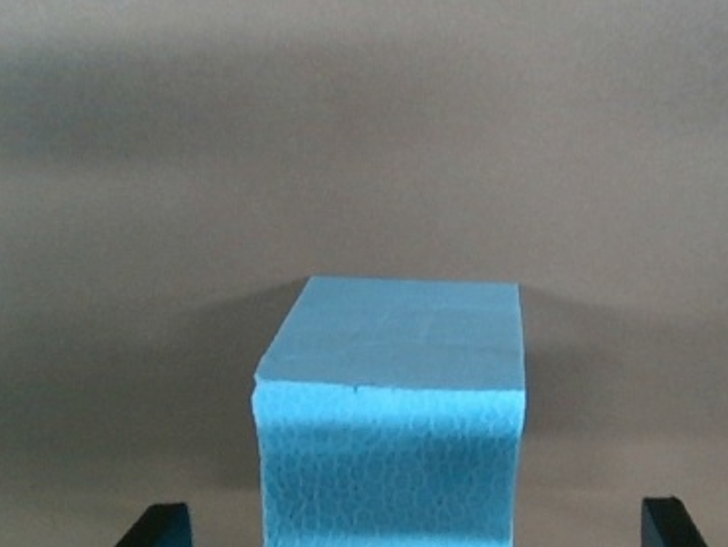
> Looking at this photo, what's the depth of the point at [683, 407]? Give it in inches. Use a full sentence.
Measured from the camera, the point at [683, 407] is 8.5 in away.
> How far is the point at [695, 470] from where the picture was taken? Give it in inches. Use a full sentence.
The z-distance from the camera to the point at [695, 470] is 8.8 in.
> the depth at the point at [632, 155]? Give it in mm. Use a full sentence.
From the viewpoint of this photo, the point at [632, 155] is 192 mm away.
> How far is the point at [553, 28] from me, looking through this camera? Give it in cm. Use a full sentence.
The camera is separated from the point at [553, 28] by 18.4 cm.
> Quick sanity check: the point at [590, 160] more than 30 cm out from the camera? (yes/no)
no
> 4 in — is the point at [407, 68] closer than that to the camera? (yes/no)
no
